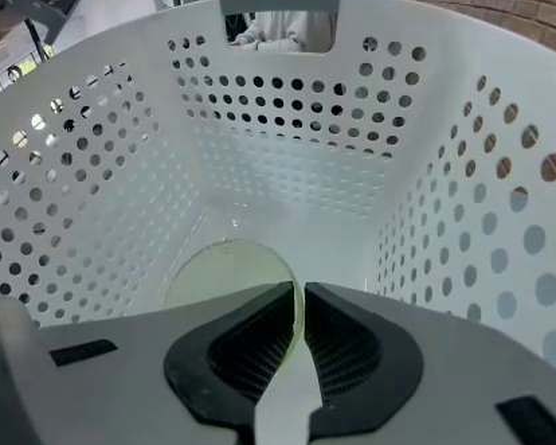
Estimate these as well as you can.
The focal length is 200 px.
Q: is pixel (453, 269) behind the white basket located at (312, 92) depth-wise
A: No.
